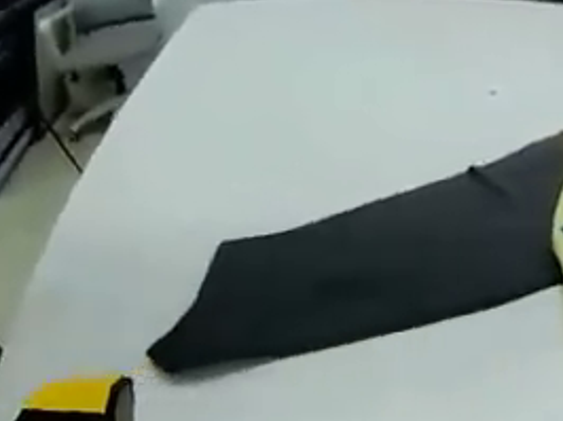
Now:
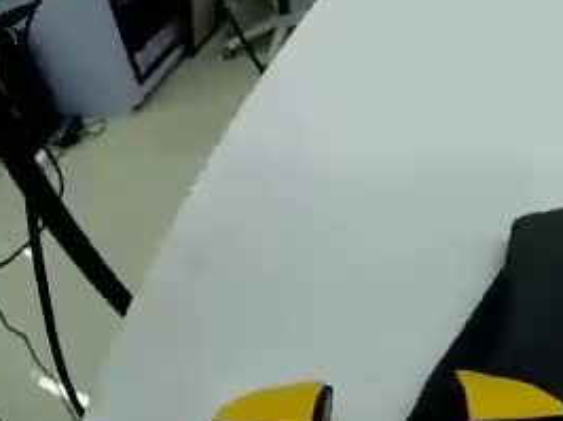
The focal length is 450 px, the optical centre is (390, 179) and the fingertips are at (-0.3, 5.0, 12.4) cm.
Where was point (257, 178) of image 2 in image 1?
[88, 244]
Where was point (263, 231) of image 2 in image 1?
[92, 276]
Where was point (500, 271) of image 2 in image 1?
[205, 280]
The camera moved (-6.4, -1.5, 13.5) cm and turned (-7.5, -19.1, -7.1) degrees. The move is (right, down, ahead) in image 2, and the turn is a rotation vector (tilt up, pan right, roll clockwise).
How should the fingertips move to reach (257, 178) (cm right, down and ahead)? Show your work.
In image 1: (88, 244)
Lens distortion: too large to triangulate
Depth by eye ≈ 23.6 cm
Right of the camera ≈ -7.2 cm
Down from the camera ≈ 0.0 cm
Offset = (right, down, depth) - fingertips = (-7.2, 0.0, 23.6) - (-0.3, 5.0, 12.4) = (-6.9, -5.0, 11.2) cm
Would closing now pinch that exact spot? no
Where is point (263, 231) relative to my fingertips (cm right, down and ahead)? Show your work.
In image 1: (92, 276)
Lens distortion: too large to triangulate
Depth by eye ≈ 20.7 cm
Right of the camera ≈ -6.1 cm
Down from the camera ≈ 2.5 cm
Offset = (right, down, depth) - fingertips = (-6.1, 2.5, 20.7) - (-0.3, 5.0, 12.4) = (-5.8, -2.5, 8.3) cm
Would closing now pinch that exact spot? no
